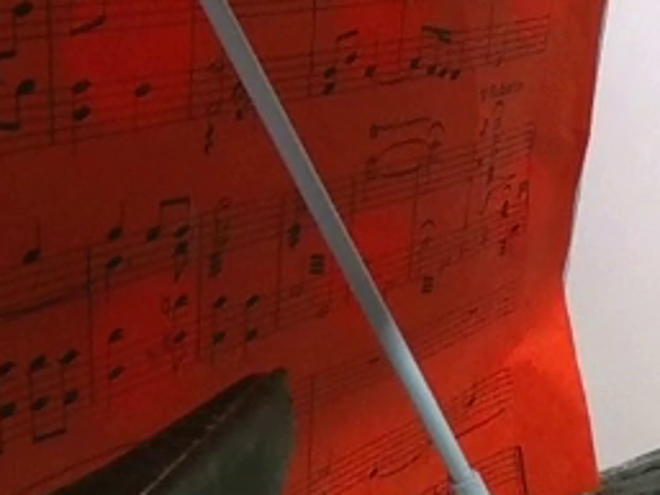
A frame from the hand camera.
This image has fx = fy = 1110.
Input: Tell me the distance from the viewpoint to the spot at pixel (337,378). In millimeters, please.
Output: It's roughly 195mm from the lens.
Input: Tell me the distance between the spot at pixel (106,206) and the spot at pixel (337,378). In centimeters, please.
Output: Just about 6.2cm.
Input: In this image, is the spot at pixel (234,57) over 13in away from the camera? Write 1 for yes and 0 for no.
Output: 0
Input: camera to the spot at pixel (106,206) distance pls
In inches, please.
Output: Around 5.8in.
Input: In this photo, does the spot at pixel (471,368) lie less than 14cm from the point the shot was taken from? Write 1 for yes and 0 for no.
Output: 0
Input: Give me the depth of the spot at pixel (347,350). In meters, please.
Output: It's roughly 0.194m from the lens.
